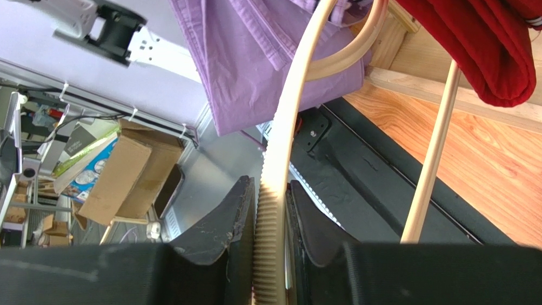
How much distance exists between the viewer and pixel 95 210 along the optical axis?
940 mm

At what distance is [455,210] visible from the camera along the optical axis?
1.411 ft

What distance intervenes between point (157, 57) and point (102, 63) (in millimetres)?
277

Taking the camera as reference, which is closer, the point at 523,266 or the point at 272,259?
the point at 523,266

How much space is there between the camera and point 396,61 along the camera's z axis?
543 mm

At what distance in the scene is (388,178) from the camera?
0.51 metres

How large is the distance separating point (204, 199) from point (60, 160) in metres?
0.37

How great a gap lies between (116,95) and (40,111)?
16.1 centimetres

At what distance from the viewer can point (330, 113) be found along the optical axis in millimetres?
622

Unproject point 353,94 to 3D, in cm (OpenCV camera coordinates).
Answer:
(14.3, -9.9, 59.8)

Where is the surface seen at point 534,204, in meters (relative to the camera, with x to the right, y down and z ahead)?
(0.285, 0.056, 0.373)

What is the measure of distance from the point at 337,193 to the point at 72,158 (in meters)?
0.67

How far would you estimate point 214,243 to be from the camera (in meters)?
0.08

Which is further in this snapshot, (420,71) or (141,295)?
(420,71)

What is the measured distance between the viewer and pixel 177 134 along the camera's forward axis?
955 mm

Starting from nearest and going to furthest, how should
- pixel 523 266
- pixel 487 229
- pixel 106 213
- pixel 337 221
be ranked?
pixel 523 266 < pixel 487 229 < pixel 337 221 < pixel 106 213

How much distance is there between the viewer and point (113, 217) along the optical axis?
0.97 metres

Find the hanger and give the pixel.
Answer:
[288, 130]
